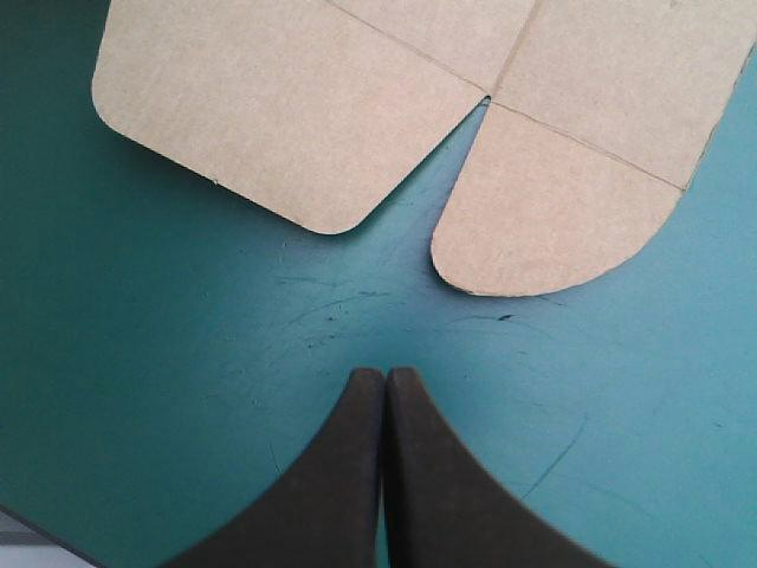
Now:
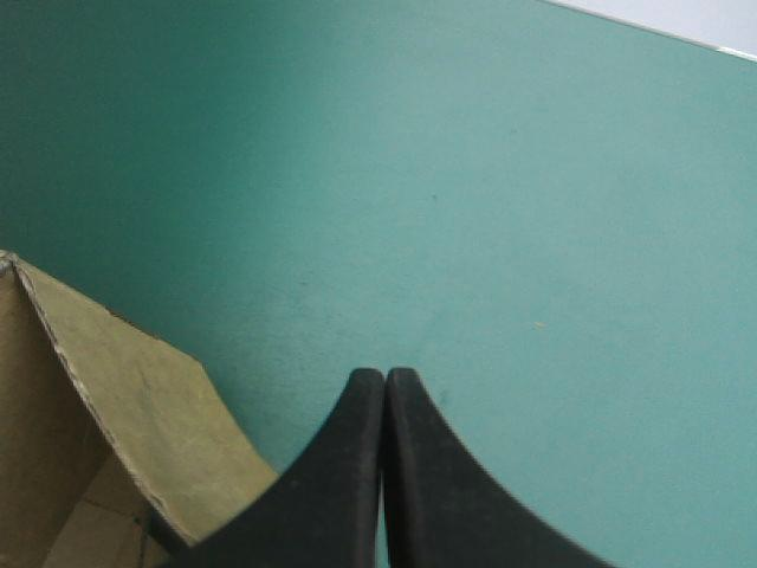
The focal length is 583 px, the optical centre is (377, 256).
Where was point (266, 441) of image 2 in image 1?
out of view
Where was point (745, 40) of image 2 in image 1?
out of view
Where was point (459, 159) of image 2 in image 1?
out of view
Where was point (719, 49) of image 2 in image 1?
out of view
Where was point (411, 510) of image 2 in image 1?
on the gripper
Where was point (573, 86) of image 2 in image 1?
out of view
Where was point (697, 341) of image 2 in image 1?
out of view
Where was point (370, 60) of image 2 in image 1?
out of view
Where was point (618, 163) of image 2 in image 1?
out of view
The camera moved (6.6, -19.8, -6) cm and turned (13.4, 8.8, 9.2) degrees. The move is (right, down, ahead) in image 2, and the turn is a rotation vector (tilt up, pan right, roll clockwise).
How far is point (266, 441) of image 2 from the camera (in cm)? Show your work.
In image 1: out of view, so can't triangulate
Depth ≈ 37.3 cm
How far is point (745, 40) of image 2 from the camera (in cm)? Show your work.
In image 1: out of view, so can't triangulate
Depth ≈ 52.5 cm
